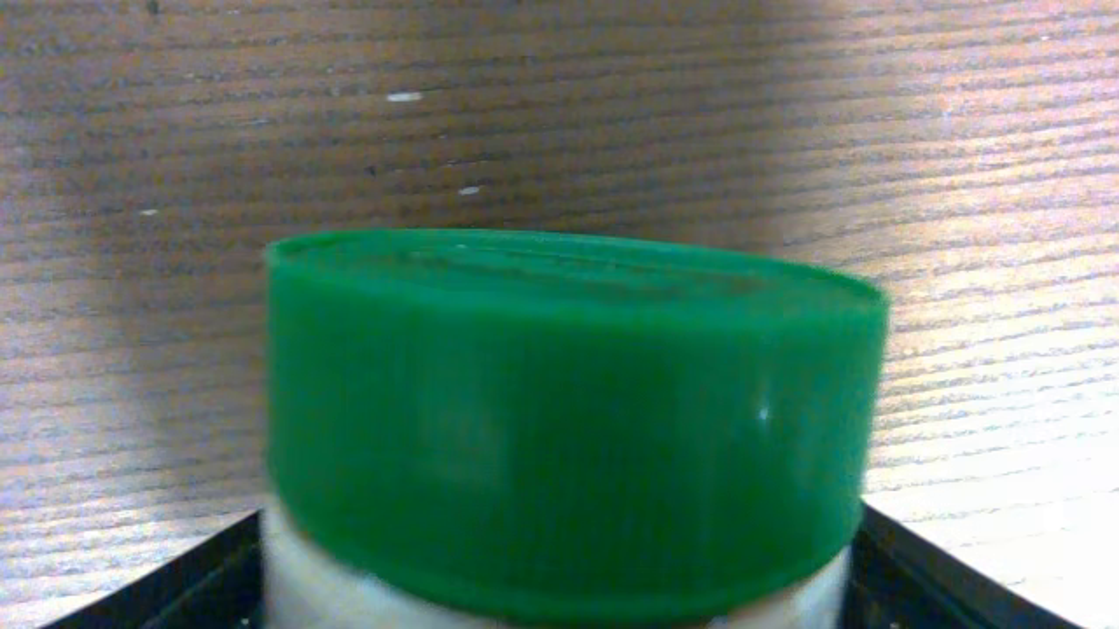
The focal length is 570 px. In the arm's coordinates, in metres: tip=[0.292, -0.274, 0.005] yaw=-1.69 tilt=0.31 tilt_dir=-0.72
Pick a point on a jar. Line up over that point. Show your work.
Jar: pixel (572, 404)
Where the gripper would land: (558, 516)
Error right in the picture ≈ 0.001 m
Error up in the picture ≈ 0.022 m
Picture right, in the arm's axes = (cos(yaw), sin(yaw)) = (cos(-1.69), sin(-1.69)) = (-0.119, -0.993)
Picture up, in the arm's axes = (-sin(yaw), cos(yaw)) = (0.993, -0.119)
Move = error right × picture right + error up × picture up = 0.001 × (-0.119, -0.993) + 0.022 × (0.993, -0.119) = (0.022, -0.004) m
New position = tip + move = (0.292, -0.274) + (0.022, -0.004) = (0.314, -0.278) m
Length of the move = √(0.022² + (-0.004)²) = 0.022 m
Lined up before the move (within 0.02 m)? 0.022 ≥ 0.02, so no
